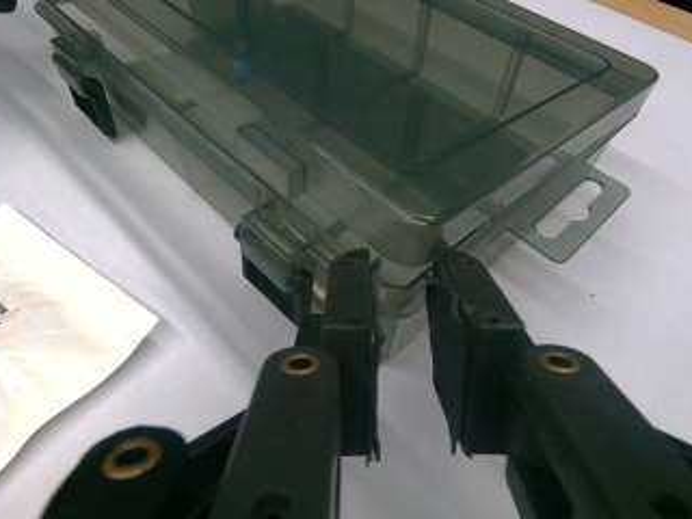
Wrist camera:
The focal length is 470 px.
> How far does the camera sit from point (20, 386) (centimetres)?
13.0 cm.
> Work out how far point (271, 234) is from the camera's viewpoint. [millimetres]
120 mm.
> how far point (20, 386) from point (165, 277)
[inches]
1.9 in.
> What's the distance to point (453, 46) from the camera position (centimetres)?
20.6 cm.
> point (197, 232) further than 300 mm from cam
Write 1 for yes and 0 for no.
0
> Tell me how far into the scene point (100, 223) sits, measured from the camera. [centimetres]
16.7 cm.
